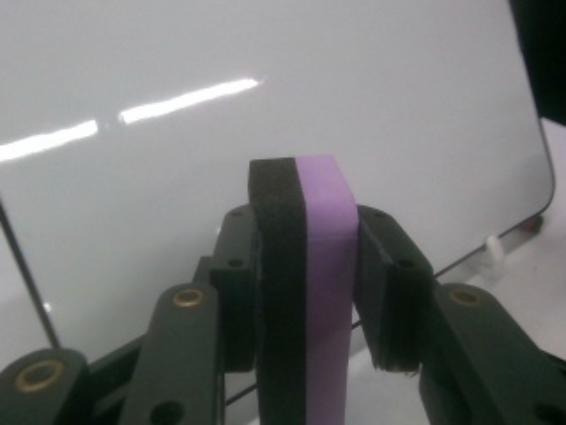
<question>How much distance separates the camera from the point at x=96, y=202?</question>
<answer>17.8 centimetres</answer>
<question>How much distance separates the camera from the point at x=458, y=218?</question>
<answer>28.8 centimetres</answer>
<question>How much distance separates the camera from the point at x=489, y=110?</question>
<answer>31.0 centimetres</answer>
<question>How much distance separates the camera from the point at x=57, y=335?</question>
<answer>16.8 centimetres</answer>
<question>How much distance separates the camera from the point at x=161, y=190?</question>
<answer>19.2 centimetres</answer>
<question>How much distance separates the camera from the point at x=41, y=287?</question>
<answer>16.7 centimetres</answer>
